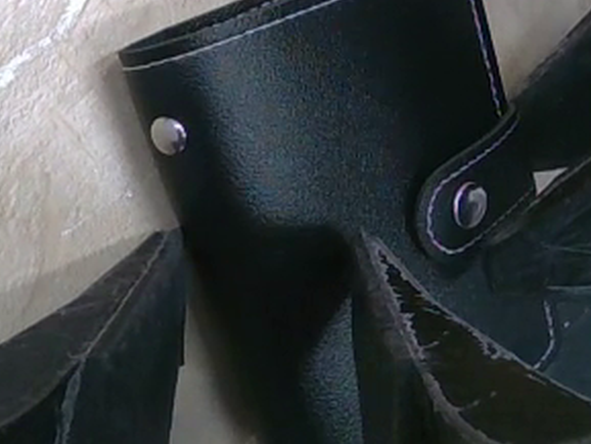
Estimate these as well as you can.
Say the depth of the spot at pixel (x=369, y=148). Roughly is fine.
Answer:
Somewhere near 15 centimeters.
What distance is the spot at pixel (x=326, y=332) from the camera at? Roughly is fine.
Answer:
About 16 centimeters from the camera.
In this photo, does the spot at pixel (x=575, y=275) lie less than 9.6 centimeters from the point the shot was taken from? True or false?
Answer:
false
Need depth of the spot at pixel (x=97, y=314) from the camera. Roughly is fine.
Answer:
Its depth is about 11 centimeters.
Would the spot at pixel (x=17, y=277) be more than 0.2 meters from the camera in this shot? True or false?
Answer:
false
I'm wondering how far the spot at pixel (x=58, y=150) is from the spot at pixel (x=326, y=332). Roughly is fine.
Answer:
I'd say 6 centimeters.
